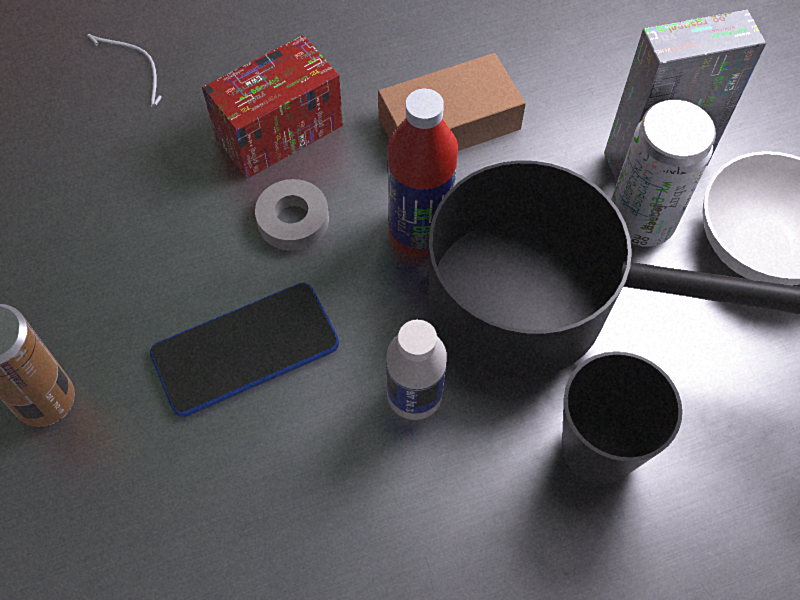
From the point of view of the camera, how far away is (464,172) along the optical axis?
969mm

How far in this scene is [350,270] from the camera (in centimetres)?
91.6

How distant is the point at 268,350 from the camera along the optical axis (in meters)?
0.868

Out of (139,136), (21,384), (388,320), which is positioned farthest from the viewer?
(139,136)

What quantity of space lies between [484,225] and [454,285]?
7.2cm

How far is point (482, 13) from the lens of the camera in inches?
42.08

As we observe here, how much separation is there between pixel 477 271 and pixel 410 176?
0.141 m

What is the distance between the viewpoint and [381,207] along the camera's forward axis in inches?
37.37

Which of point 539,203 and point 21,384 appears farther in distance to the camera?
point 539,203

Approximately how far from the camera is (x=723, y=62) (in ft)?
2.718

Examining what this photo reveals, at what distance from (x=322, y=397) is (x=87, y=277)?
0.254 meters

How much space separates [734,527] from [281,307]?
17.00 inches

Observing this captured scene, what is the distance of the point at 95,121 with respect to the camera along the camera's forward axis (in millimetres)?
996

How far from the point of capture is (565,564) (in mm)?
789

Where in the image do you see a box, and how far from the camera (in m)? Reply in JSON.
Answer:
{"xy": [687, 73], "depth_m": 0.830}

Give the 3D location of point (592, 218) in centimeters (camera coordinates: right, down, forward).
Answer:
(17.3, -7.3, 87.7)

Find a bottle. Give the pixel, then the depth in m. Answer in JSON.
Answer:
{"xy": [419, 171], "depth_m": 0.805}

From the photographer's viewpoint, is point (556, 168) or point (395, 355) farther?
point (556, 168)

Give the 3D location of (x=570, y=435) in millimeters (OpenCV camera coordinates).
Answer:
(132, 105, 756)
